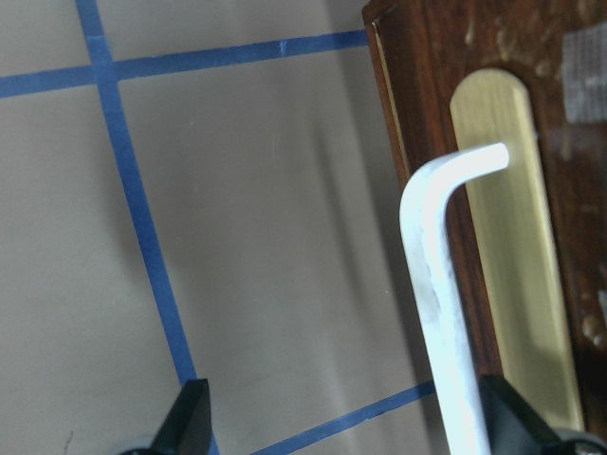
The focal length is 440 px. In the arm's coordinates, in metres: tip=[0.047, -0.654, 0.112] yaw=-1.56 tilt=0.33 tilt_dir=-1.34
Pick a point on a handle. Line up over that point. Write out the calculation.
Handle: pixel (436, 284)
Going straight down, the gripper lands at: (267, 316)
Gap right in the image ~ 0.025 m
Gap up in the image ~ 0.039 m
Image right, in the arm's axes = (cos(yaw), sin(yaw)) = (cos(-1.56), sin(-1.56)) = (0.011, -1.000)
Image up, in the arm's axes = (-sin(yaw), cos(yaw)) = (1.000, 0.011)
Move = gap right * image right + gap up * image up = 0.025 * (0.011, -1.000) + 0.039 * (1.000, 0.011) = (0.039, -0.025) m
Goal = tip + move = (0.047, -0.654) + (0.039, -0.025) = (0.086, -0.679) m
Distance to move = sqrt(0.039**2 + (-0.025)**2) = 0.046 m
Lined up before moving (within 0.02 m)? 0.046 >= 0.02, so no
